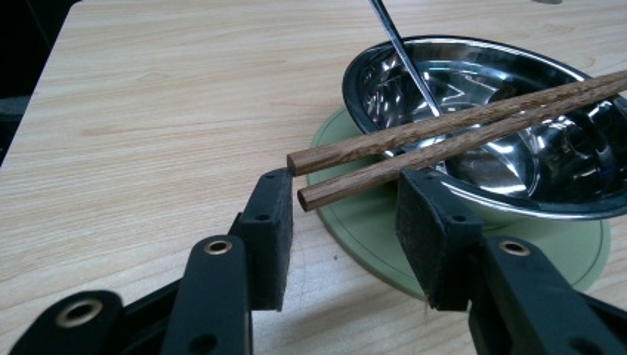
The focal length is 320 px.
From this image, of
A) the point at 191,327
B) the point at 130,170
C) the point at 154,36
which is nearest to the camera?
the point at 191,327

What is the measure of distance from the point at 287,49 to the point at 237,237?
239 millimetres

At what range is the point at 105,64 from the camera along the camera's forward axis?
243 mm

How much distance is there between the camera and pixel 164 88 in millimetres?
227

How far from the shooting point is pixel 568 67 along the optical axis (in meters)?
0.17

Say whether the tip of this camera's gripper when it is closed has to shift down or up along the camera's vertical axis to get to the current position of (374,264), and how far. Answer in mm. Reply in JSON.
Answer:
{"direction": "down", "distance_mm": 31}

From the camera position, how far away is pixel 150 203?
0.16 m

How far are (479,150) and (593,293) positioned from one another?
83mm

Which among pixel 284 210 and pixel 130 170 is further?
pixel 130 170

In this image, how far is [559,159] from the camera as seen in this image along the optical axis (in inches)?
6.30

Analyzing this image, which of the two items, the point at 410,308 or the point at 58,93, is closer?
the point at 410,308

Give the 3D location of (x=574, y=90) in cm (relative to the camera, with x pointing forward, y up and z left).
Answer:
(15.0, 4.1, -12.4)

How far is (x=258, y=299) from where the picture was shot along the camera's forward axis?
78 mm

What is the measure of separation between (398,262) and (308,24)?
261 mm

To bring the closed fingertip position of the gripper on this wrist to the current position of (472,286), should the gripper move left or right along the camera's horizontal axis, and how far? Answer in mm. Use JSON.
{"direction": "right", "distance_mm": 26}

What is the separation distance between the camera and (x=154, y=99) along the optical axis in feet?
0.71

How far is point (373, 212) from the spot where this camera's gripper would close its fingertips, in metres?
0.05

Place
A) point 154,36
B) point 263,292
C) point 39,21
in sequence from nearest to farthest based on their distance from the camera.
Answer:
point 263,292 → point 154,36 → point 39,21

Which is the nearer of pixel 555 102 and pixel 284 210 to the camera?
pixel 284 210

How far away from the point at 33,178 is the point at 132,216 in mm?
64

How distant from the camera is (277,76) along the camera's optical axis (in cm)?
24.7

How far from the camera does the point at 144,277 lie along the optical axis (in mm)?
133

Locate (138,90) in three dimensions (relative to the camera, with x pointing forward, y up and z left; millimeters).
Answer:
(222, 60, 121)

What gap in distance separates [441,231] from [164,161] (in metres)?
0.16

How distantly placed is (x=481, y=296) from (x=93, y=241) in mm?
154

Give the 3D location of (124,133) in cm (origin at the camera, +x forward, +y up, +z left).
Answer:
(19.3, 2.6, 11.3)

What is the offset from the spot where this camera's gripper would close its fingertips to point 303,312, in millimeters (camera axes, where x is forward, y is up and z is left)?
(15, -48, 14)
